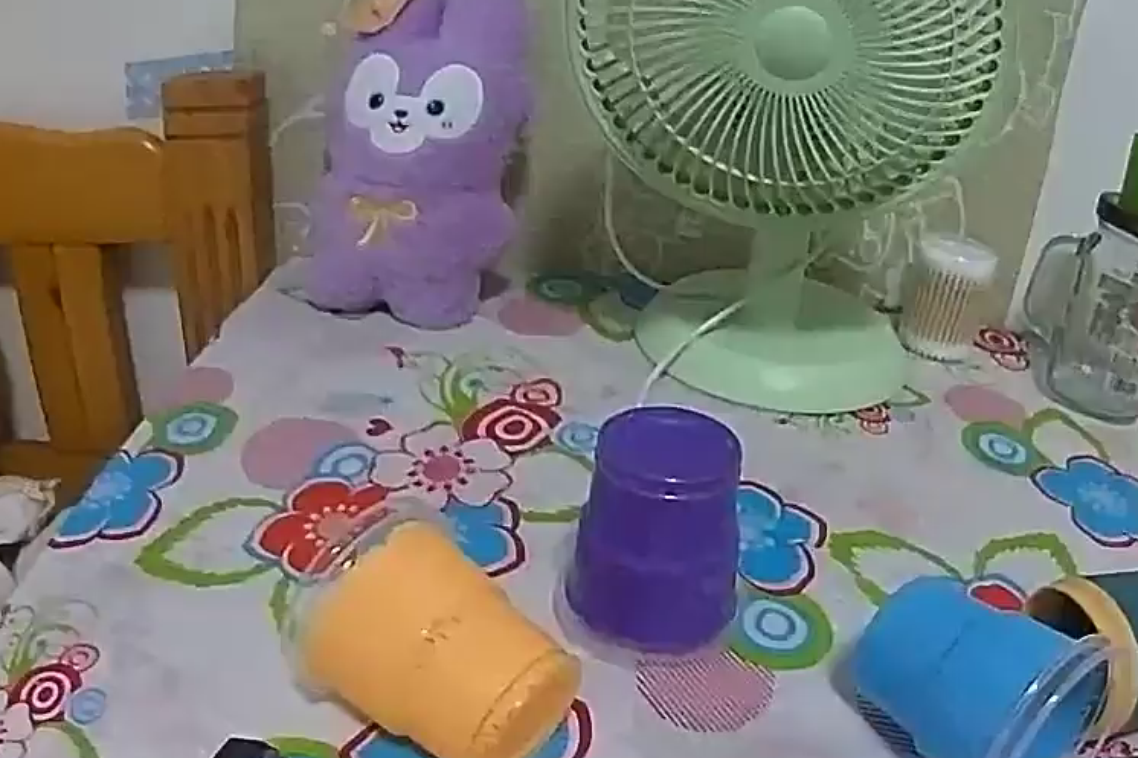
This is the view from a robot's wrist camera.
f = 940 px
[request] If the image is covered over from the bottom upward, is the purple cup @ [650, 581] hidden before the blue cup @ [996, 697]?
(A) yes
(B) no
[reply] B
[request] Would a small pan to the right move the blue cup @ [996, 697] closer to the edge of the picture?
(A) no
(B) yes
[reply] A
[request] For a vector drawn from the blue cup @ [996, 697] to the purple cup @ [650, 581] in image coordinates, does its horizontal component point right or left?
(A) left
(B) right
[reply] A
[request] Moving a pointer rightward across the image, is the purple cup @ [650, 581] reached after the orange cup @ [395, 629]?
(A) yes
(B) no
[reply] A
